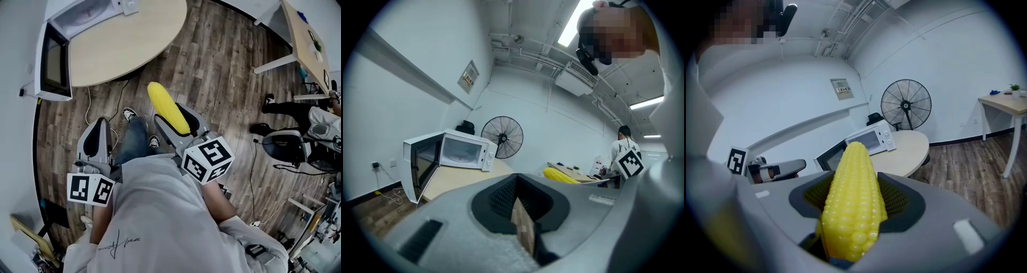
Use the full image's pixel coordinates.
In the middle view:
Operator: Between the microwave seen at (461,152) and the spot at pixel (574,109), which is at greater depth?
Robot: The spot at pixel (574,109).
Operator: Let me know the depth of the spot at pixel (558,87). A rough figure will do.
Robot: Roughly 203 cm.
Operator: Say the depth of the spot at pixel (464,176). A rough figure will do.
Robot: Roughly 47 cm.
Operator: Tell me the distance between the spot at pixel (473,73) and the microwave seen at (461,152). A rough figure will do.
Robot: Roughly 161 cm.
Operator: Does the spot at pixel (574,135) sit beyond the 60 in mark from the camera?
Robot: Yes.
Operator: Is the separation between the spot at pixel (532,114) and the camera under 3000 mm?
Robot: Yes.
